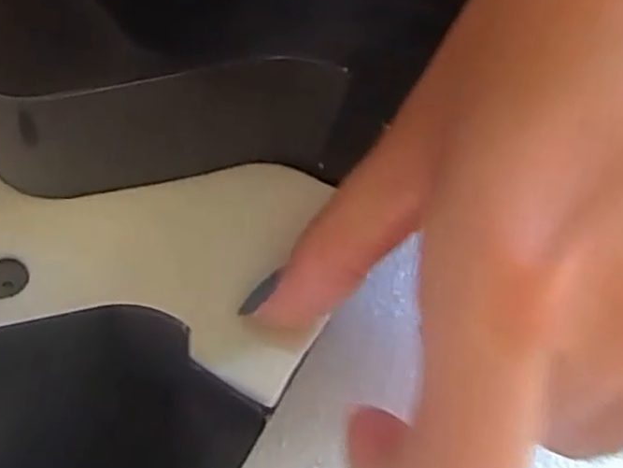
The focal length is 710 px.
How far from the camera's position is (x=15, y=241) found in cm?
16.0

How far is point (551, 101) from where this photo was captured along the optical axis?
0.116 m

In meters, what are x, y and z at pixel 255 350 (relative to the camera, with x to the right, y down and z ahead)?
(-0.013, 0.025, 0.159)

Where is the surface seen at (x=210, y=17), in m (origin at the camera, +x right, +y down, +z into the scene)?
(-0.029, -0.062, 0.197)

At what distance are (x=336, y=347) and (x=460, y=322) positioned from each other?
0.054m

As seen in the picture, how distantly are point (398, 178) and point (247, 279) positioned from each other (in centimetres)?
4.4

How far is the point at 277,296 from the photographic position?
15.4 centimetres

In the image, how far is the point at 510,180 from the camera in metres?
0.116

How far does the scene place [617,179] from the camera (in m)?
0.114

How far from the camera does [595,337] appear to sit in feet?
0.376

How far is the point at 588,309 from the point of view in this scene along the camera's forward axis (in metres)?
0.113

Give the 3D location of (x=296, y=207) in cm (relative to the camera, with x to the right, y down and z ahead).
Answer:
(-0.5, -0.7, 17.0)

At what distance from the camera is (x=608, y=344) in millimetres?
115

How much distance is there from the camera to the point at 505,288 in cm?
11.3
